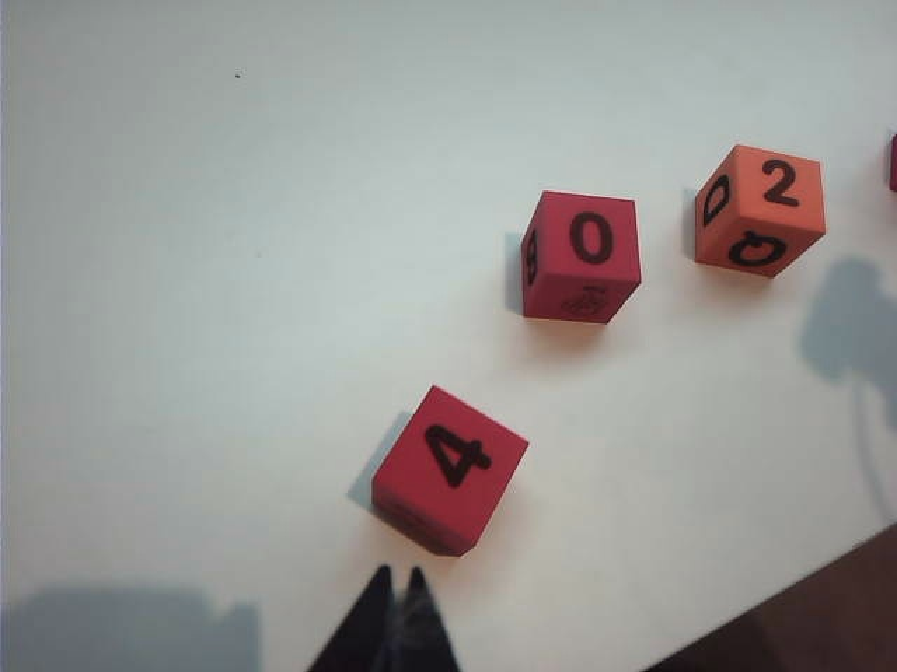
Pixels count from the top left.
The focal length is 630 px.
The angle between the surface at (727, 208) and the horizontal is 89°.
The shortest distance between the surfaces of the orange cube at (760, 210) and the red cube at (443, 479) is 178 mm.
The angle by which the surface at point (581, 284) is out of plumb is 2°.
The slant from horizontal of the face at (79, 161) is 0°.
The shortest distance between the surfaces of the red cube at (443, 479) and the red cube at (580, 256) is 80 mm.
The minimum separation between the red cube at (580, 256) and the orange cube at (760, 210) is 58 mm.
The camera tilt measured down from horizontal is 65°.
